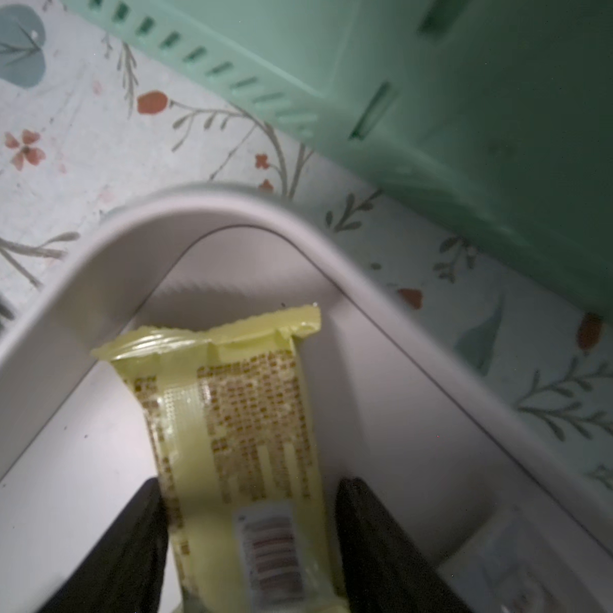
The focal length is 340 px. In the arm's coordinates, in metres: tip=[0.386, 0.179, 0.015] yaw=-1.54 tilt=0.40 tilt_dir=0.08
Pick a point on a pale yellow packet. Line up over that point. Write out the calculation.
Pale yellow packet: pixel (243, 424)
Where the gripper would land: (259, 495)
Error right in the image ≈ -0.004 m
Error up in the image ≈ 0.025 m
Image right, in the arm's axes = (cos(yaw), sin(yaw)) = (cos(-1.54), sin(-1.54)) = (0.031, -1.000)
Image up, in the arm's axes = (-sin(yaw), cos(yaw)) = (1.000, 0.031)
Move = error right × image right + error up × image up = -0.004 × (0.031, -1.000) + 0.025 × (1.000, 0.031) = (0.025, 0.005) m
New position = tip + move = (0.386, 0.179) + (0.025, 0.005) = (0.411, 0.184) m
Distance to move = √(0.025² + 0.005²) = 0.025 m
Lined up before the move (within 0.02 m)? 0.025 ≥ 0.02, so no
